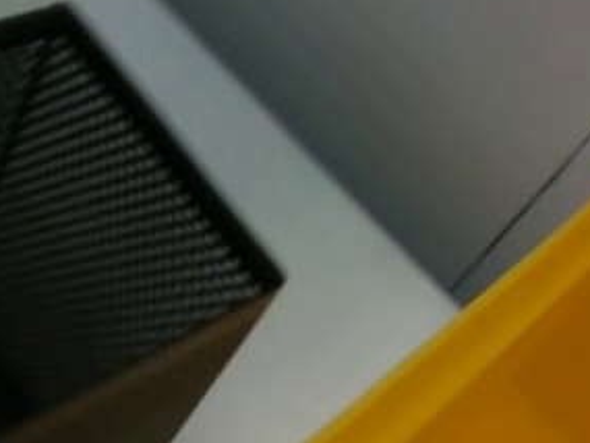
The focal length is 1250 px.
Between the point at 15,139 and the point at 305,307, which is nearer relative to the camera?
the point at 15,139

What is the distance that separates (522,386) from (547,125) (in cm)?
8.3

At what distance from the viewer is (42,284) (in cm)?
28.3

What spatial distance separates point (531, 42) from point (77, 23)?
7.28 inches

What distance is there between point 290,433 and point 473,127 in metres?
0.129

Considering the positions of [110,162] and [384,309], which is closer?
[110,162]

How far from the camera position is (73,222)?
26.7cm

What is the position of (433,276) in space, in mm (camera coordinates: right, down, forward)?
(50, 20, 449)

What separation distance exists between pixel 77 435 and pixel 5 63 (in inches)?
2.99

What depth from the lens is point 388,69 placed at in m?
0.424

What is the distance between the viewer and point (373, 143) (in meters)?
0.443

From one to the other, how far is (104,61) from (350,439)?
0.087 m

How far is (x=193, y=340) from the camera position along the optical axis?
0.694 feet

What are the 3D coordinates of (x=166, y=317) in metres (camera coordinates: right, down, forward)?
(-0.026, 0.020, 0.259)

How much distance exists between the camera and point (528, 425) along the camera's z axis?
0.373m

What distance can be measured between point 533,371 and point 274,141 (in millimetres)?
112

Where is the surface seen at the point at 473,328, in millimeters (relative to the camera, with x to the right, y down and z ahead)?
(34, 20, 237)

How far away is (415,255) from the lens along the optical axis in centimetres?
45.0

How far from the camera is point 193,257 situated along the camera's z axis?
246 millimetres

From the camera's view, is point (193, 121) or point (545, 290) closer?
point (545, 290)

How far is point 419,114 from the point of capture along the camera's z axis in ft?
1.395
